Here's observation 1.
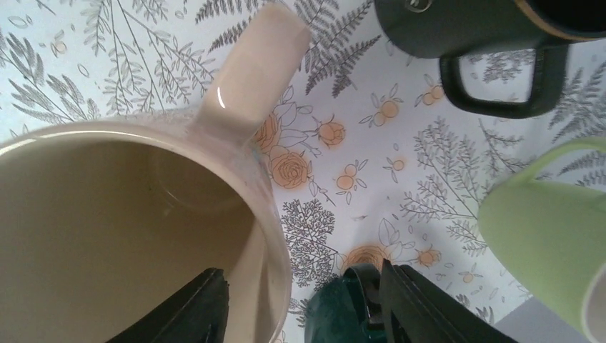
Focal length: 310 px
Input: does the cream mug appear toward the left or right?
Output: left
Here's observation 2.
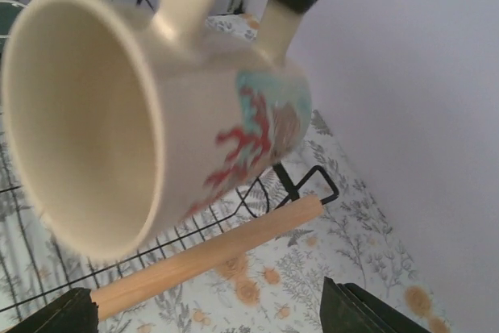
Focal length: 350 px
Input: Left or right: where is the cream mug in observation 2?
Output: left
